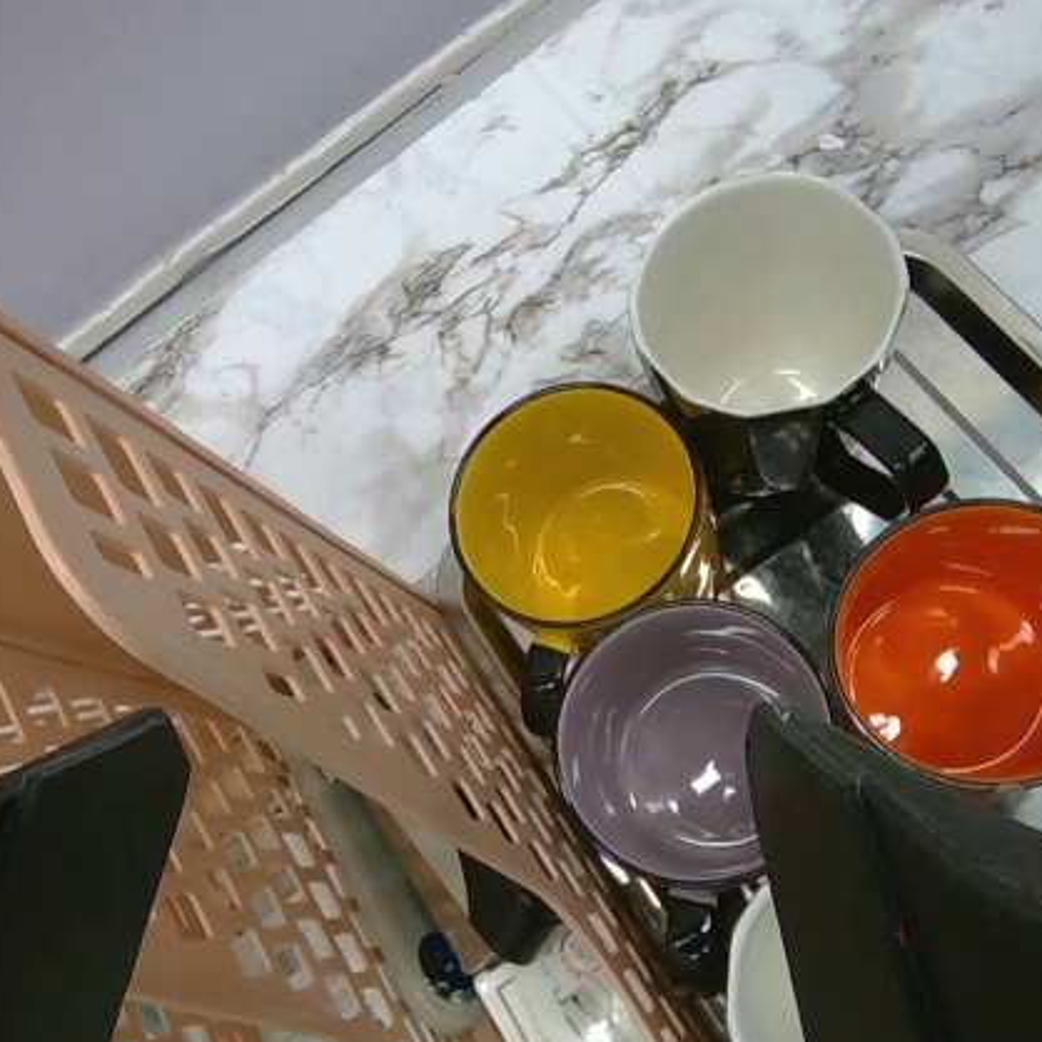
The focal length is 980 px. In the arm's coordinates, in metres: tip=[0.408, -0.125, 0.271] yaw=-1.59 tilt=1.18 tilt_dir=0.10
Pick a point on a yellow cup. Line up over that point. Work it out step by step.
Yellow cup: at (582, 517)
Going straight down, the gripper lands at: (661, 827)
Gap right in the picture: about -0.027 m
Gap up in the picture: about 0.128 m
Picture right, in the arm's axes = (cos(yaw), sin(yaw)) = (cos(-1.59), sin(-1.59)) = (-0.019, -1.000)
Picture up, in the arm's axes = (-sin(yaw), cos(yaw)) = (1.000, -0.019)
Move = gap right * picture right + gap up * picture up = -0.027 * (-0.019, -1.000) + 0.128 * (1.000, -0.019) = (0.129, 0.025) m
New position = tip + move = (0.408, -0.125) + (0.129, 0.025) = (0.537, -0.100) m
Length of the move = sqrt(0.129^2 + 0.025^2) = 0.131 m
Lined up before moving (within 0.02 m)? 0.131 >= 0.02, so no
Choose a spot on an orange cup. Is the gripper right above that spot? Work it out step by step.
Orange cup: at (990, 641)
Going straight down, the gripper lands at: (661, 827)
Gap right in the picture: about 0.118 m
Gap up in the picture: about 0.057 m
Picture right, in the arm's axes = (cos(yaw), sin(yaw)) = (cos(-1.59), sin(-1.59)) = (-0.019, -1.000)
Picture up, in the arm's axes = (-sin(yaw), cos(yaw)) = (1.000, -0.019)
Move = gap right * picture right + gap up * picture up = 0.118 * (-0.019, -1.000) + 0.057 * (1.000, -0.019) = (0.055, -0.119) m
New position = tip + move = (0.408, -0.125) + (0.055, -0.119) = (0.463, -0.244) m
Length of the move = sqrt(0.055^2 + (-0.119)^2) = 0.131 m
Lined up (within 0.02 m)? 0.131 >= 0.02, so no
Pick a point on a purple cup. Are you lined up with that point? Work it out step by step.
Purple cup: at (659, 704)
Going straight down, the gripper lands at: (661, 827)
Gap right in the picture: about 0.001 m
Gap up in the picture: about 0.048 m
Picture right, in the arm's axes = (cos(yaw), sin(yaw)) = (cos(-1.59), sin(-1.59)) = (-0.019, -1.000)
Picture up, in the arm's axes = (-sin(yaw), cos(yaw)) = (1.000, -0.019)
Move = gap right * picture right + gap up * picture up = 0.001 * (-0.019, -1.000) + 0.048 * (1.000, -0.019) = (0.048, -0.002) m
New position = tip + move = (0.408, -0.125) + (0.048, -0.002) = (0.456, -0.127) m
Length of the move = sqrt(0.048^2 + (-0.002)^2) = 0.048 m
Lined up (within 0.02 m)? 0.048 >= 0.02, so no
